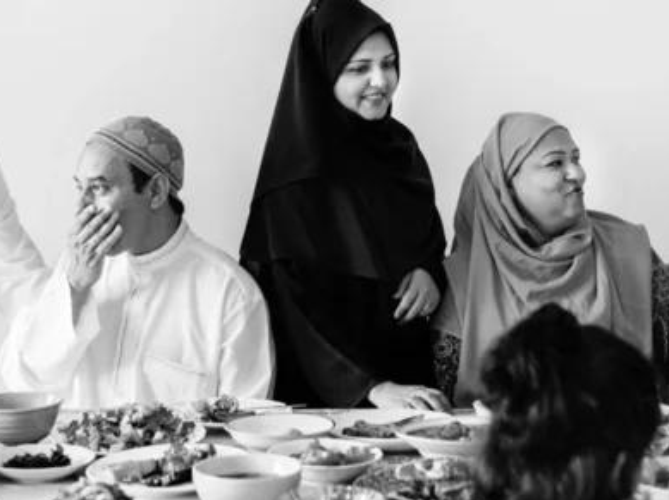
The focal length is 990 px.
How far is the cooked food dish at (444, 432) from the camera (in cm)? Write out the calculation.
Edge pixels: (405, 434), (482, 428)
True size ≈ 14.6 cm
Apparent size = sqrt((482 - 405)^2 + (434 - 428)^2) = 77 px
Distance from the camera = focal length * true size / apparent size = 990 * 14.6 / 77 = 187.7 cm
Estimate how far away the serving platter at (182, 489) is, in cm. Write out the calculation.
Edge pixels: (85, 474), (244, 450)
True size ≈ 26.2 cm
Apparent size = sqrt((244 - 85)^2 + (474 - 450)^2) = 161 px
Distance from the camera = focal length * true size / apparent size = 990 * 26.2 / 161 = 161.1 cm
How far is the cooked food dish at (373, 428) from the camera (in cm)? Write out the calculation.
Edge pixels: (341, 432), (414, 417)
True size ≈ 14.6 cm
Apparent size = sqrt((414 - 341)^2 + (432 - 417)^2) = 75 px
Distance from the camera = focal length * true size / apparent size = 990 * 14.6 / 75 = 192.7 cm
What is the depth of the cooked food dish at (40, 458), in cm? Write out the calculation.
Edge pixels: (1, 464), (69, 457)
True size ≈ 11.4 cm
Apparent size = sqrt((69 - 1)^2 + (464 - 457)^2) = 68 px
Distance from the camera = focal length * true size / apparent size = 990 * 11.4 / 68 = 166.0 cm
